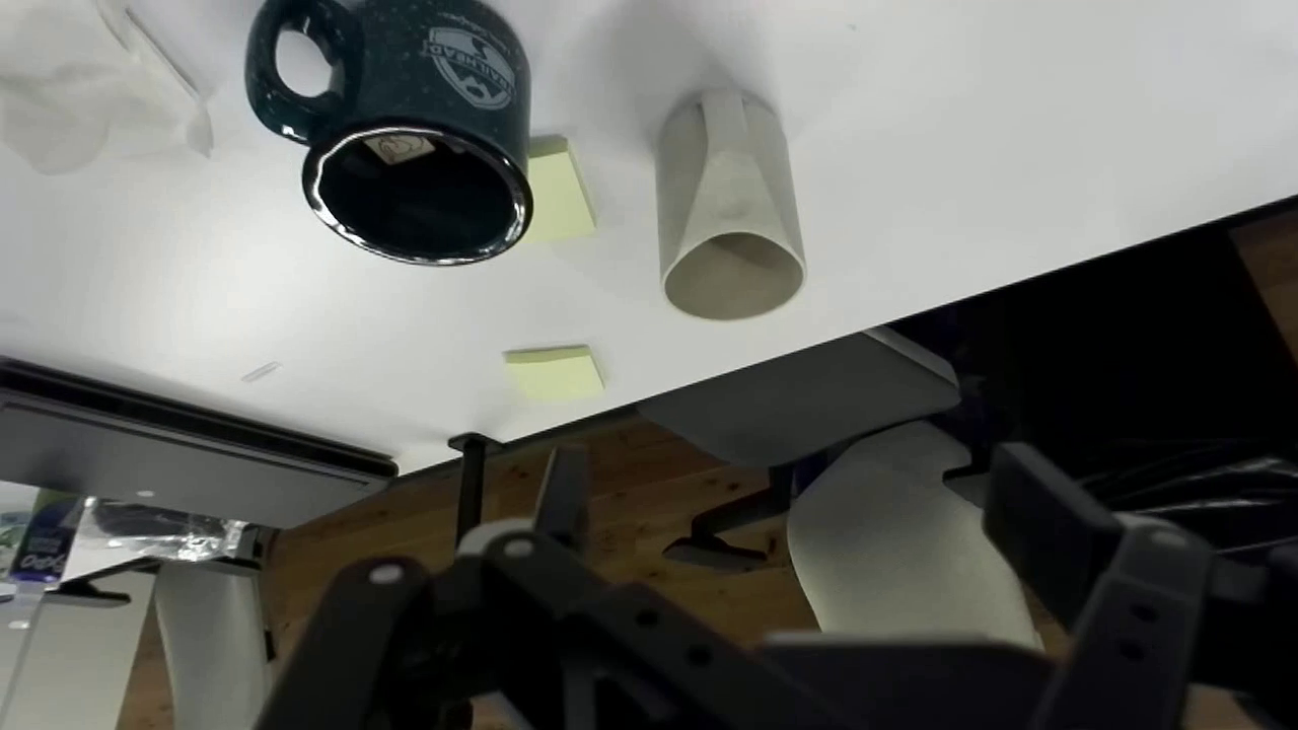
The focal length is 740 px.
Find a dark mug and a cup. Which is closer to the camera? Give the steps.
Dark mug: at (412, 130), depth ≈ 30.7 cm
Cup: at (727, 209), depth ≈ 36.8 cm
Comparison: 30.7 < 36.8
Closer: dark mug
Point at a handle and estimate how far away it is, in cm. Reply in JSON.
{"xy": [295, 115], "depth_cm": 31.4}
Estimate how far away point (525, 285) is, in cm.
57.5
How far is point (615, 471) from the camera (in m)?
2.18
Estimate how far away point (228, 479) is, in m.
0.83
